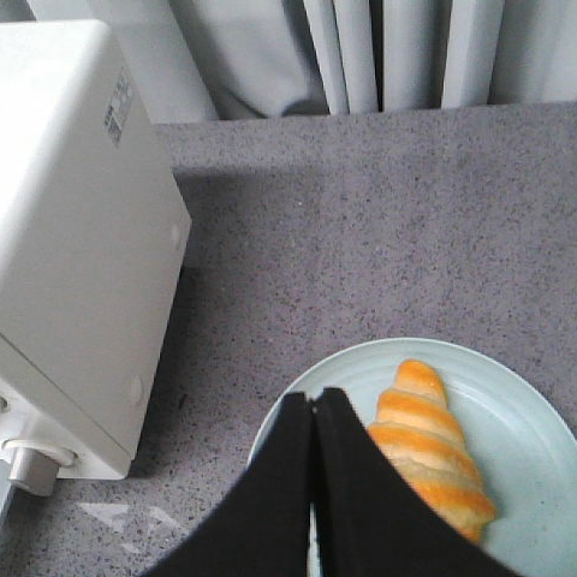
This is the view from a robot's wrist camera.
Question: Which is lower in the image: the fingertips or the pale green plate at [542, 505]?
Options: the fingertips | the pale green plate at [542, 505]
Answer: the pale green plate at [542, 505]

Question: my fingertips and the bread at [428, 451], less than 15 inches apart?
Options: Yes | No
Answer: Yes

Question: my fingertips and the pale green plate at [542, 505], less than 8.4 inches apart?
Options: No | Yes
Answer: No

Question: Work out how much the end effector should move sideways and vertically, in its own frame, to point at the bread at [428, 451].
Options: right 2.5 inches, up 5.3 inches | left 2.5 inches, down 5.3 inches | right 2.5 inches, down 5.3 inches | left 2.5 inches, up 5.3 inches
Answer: right 2.5 inches, down 5.3 inches

